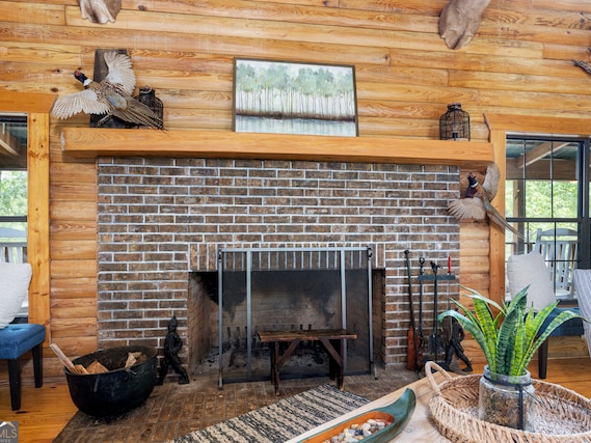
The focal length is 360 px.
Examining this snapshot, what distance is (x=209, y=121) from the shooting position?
2785 millimetres

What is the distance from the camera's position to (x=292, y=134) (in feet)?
8.84

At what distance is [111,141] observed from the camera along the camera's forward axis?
7.81 ft

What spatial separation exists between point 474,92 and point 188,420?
131 inches

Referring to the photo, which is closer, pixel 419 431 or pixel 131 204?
pixel 419 431

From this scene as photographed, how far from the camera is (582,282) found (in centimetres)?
210

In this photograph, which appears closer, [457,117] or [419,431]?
[419,431]

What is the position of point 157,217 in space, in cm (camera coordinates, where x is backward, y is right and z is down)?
(-266, -102, -3)

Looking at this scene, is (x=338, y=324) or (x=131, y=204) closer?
(x=131, y=204)

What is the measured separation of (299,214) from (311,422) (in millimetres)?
1423

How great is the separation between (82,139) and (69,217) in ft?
2.09

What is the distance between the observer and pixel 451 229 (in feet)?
10.0

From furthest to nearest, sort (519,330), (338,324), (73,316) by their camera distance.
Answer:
(338,324) > (73,316) > (519,330)

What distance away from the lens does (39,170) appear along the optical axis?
101 inches

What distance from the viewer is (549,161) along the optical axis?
3.48 m

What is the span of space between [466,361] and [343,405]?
45.8 inches

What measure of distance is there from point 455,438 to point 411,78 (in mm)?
2777

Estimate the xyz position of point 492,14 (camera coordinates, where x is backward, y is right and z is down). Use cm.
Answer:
(-322, 172, -181)

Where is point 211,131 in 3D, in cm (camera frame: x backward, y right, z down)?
(-257, -60, -64)

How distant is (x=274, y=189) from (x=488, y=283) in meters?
2.02

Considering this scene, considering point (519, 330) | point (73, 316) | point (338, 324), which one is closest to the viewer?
point (519, 330)

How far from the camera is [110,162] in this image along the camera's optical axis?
8.56ft

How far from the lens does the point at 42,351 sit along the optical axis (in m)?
2.52
